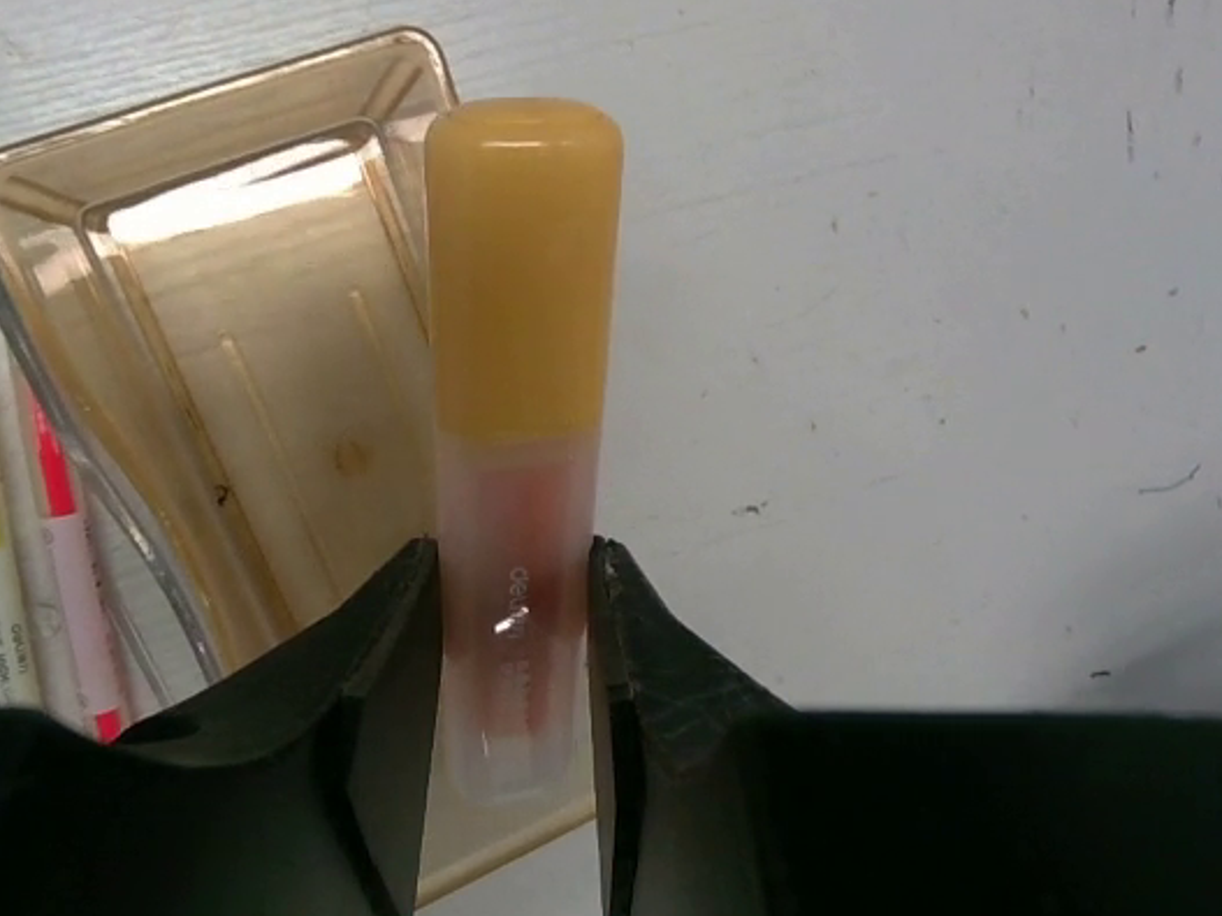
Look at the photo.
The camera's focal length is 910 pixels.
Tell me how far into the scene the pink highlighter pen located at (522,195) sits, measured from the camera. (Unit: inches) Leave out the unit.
4.4
